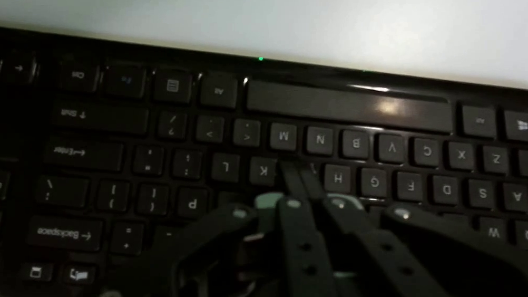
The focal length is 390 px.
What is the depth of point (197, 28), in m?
0.221
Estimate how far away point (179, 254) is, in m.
0.101
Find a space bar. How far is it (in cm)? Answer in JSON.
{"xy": [277, 98], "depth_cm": 20.1}
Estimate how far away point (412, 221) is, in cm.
11.5
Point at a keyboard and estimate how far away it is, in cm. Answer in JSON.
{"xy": [68, 143], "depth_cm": 18.7}
